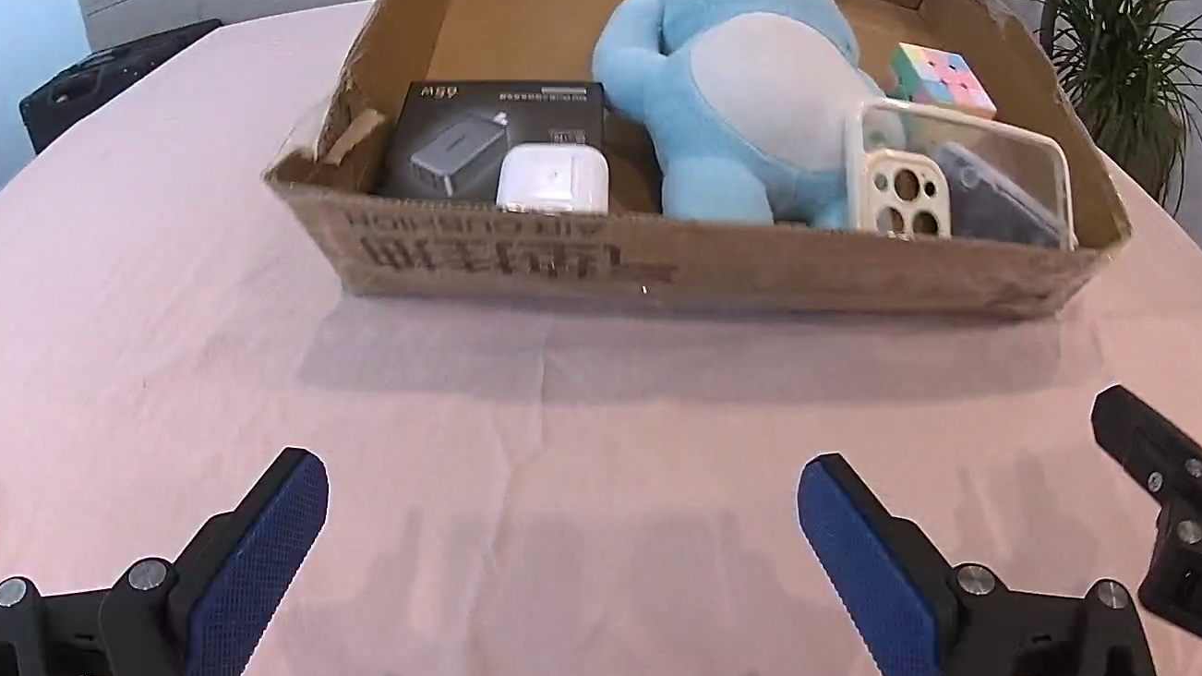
Suppose someone rolled the pastel puzzle cube near <943, 79> directly at the blue plush toy. Would it head toward the right or left of the photo?

Left.

For someone facing the lens head-on, which arm, left or right, could reach the pastel puzzle cube near <943, 79> without crossing their body?

Left.

